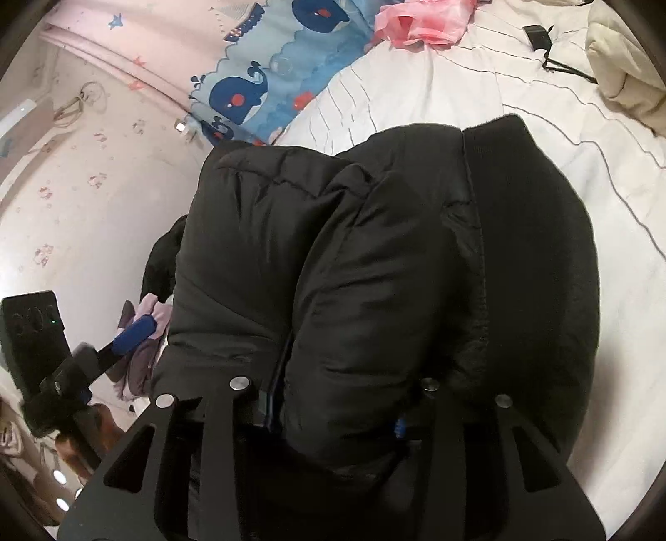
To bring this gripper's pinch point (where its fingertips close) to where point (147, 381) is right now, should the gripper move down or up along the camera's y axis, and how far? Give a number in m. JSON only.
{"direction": "down", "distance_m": 0.294}

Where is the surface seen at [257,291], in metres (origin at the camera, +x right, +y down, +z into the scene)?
(-0.032, 0.008, 0.104)

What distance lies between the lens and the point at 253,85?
31.56 inches

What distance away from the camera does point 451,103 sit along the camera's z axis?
9.07 inches

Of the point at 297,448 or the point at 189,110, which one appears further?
the point at 189,110

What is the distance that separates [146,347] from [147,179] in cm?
108.4

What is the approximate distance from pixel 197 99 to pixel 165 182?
24.49 inches

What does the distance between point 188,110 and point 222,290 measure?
4.178 feet

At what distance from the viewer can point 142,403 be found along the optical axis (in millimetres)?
517

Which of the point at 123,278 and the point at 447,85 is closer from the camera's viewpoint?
the point at 447,85

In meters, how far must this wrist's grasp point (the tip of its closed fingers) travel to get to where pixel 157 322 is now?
0.778

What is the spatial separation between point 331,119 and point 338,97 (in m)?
0.088

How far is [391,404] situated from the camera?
6.8 centimetres

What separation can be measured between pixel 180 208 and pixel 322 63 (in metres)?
1.107

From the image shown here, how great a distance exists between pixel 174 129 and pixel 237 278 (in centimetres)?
154.3

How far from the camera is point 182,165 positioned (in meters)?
1.295

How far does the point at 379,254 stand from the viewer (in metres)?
0.076

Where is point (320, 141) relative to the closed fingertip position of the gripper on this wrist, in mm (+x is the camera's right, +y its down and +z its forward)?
(-34, -369, 469)

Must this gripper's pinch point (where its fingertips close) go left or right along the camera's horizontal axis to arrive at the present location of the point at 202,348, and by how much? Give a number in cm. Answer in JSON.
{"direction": "left", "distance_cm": 6.6}

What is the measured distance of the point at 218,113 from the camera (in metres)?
0.916

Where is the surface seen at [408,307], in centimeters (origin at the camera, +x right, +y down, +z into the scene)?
(2.3, 1.1, 7.5)

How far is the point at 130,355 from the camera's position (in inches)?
22.11

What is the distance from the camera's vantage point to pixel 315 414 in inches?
2.71

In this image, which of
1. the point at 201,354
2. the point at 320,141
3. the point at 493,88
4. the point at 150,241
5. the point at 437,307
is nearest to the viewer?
the point at 437,307

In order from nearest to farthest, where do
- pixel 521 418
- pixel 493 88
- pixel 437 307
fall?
1. pixel 521 418
2. pixel 437 307
3. pixel 493 88

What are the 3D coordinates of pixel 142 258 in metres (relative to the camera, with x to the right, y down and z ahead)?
(-0.955, -0.061, 1.015)

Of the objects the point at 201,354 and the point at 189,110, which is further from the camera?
the point at 189,110
